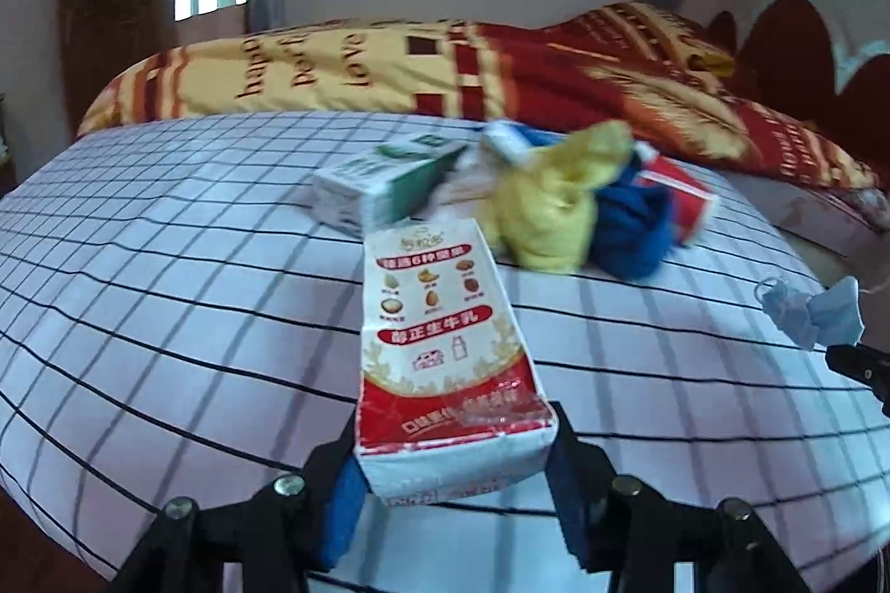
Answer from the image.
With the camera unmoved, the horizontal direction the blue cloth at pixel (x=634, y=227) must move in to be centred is left.
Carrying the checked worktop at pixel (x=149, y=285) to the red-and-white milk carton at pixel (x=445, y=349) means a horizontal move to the right in the frame.
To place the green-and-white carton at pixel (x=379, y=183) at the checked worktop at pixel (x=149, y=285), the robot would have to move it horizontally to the left in the image.
